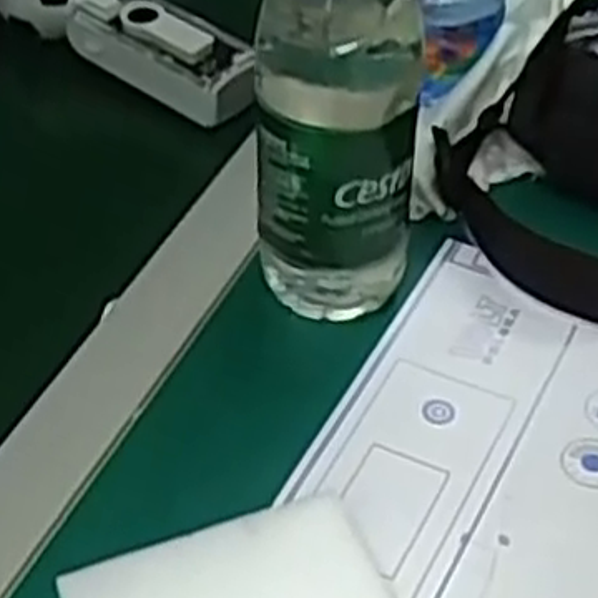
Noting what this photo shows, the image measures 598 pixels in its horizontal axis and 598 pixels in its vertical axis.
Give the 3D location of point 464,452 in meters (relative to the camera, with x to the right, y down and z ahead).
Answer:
(0.062, 0.058, 0.439)

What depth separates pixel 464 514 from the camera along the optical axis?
16.49 inches

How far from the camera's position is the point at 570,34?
0.543 meters

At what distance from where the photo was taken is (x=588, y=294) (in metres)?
0.483

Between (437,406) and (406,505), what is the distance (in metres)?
0.052

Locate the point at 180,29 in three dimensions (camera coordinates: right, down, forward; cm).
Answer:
(-6.1, -13.8, 60.4)

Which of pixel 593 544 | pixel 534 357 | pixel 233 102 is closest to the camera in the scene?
pixel 593 544

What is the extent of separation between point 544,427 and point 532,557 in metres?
0.058

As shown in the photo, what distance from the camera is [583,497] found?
0.426m

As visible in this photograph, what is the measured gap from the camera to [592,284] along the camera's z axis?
483 mm

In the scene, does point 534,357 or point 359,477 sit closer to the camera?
point 359,477

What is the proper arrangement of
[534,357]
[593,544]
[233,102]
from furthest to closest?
[233,102], [534,357], [593,544]

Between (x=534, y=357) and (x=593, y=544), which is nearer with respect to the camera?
(x=593, y=544)

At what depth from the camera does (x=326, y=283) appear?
48.6 cm

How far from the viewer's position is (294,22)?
17.91 inches

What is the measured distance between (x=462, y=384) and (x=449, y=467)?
0.045m

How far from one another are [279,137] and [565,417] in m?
0.153

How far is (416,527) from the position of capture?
0.414 meters

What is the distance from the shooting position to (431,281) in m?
0.509

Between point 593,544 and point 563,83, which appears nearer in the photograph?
point 593,544

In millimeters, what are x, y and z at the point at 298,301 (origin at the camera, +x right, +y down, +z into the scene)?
(0, 1, 494)

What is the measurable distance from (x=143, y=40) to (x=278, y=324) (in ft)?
0.651

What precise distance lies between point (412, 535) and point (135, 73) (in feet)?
1.021
